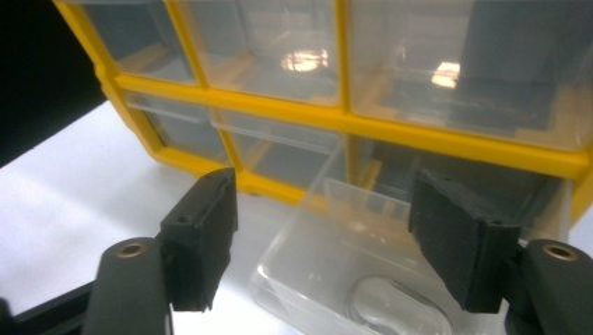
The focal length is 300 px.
Input: Figure out whether the spot at pixel (459,172) or the spot at pixel (266,278) is nearer the camera.
Output: the spot at pixel (266,278)
Input: Which is the far one, the spot at pixel (151,158) or the spot at pixel (220,190)?
Output: the spot at pixel (151,158)
Input: I'm trying to tell which is farther from the camera, the spot at pixel (154,208) or the spot at pixel (458,251).
Output: the spot at pixel (154,208)
Input: Camera distance of the spot at pixel (214,247) in centimetres?
Output: 7.9 centimetres
